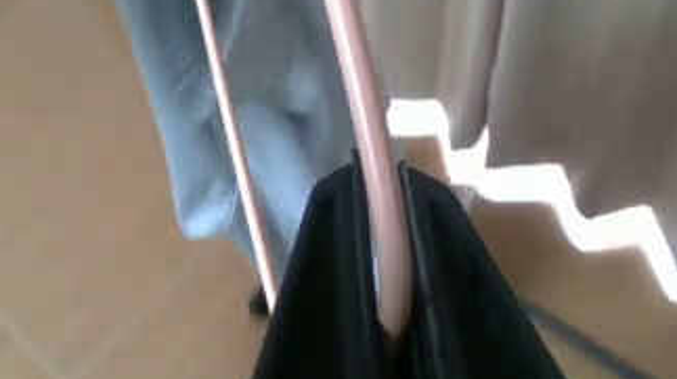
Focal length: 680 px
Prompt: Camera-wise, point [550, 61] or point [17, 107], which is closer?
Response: point [550, 61]

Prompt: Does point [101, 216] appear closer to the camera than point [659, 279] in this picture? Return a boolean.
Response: false

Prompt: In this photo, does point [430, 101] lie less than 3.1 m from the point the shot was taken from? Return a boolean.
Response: true

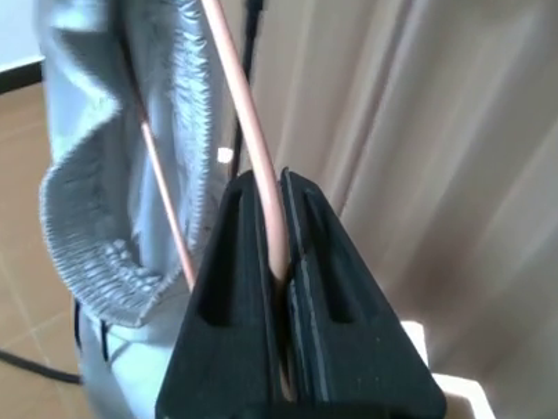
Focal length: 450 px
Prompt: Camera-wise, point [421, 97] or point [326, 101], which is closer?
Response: point [421, 97]

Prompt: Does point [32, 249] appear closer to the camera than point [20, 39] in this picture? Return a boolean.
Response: true

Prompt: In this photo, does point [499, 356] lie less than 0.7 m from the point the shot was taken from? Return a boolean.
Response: false

